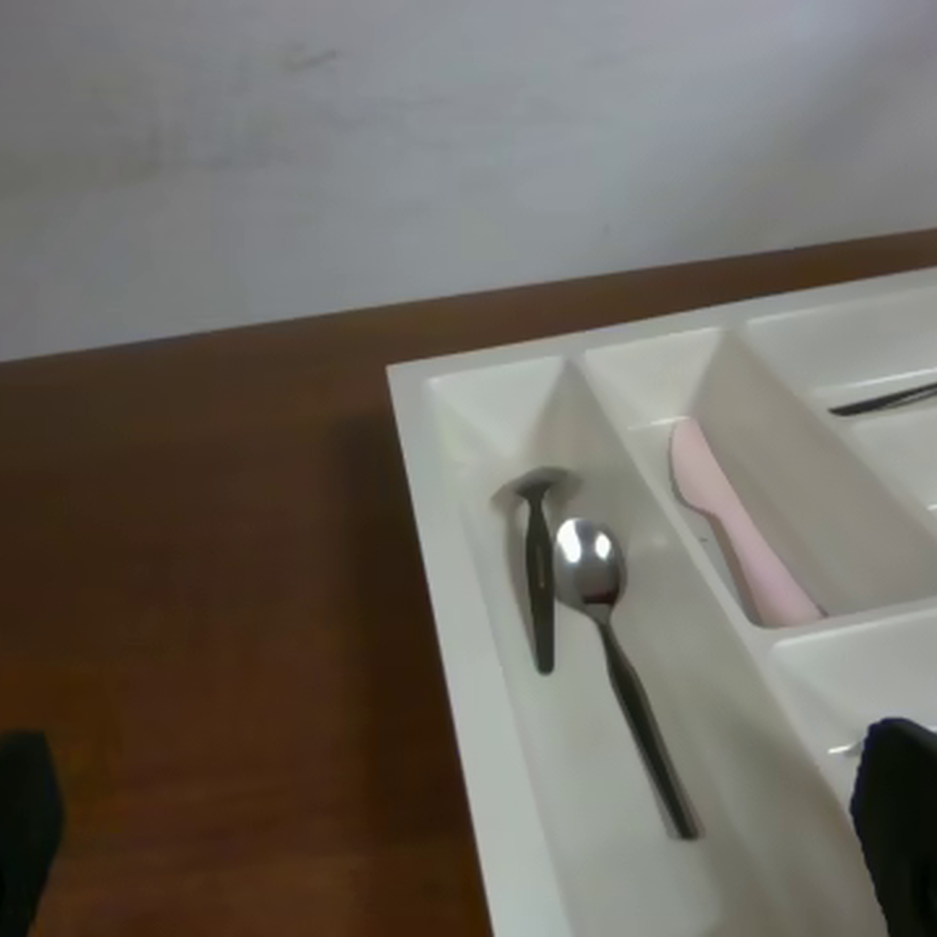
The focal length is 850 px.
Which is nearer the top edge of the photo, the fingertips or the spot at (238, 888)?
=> the fingertips
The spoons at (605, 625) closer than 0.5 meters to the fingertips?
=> yes
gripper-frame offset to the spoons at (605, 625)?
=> 0.055 meters to the right, 0.126 meters down and 0.197 meters forward
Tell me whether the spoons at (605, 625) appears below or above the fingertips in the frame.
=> above
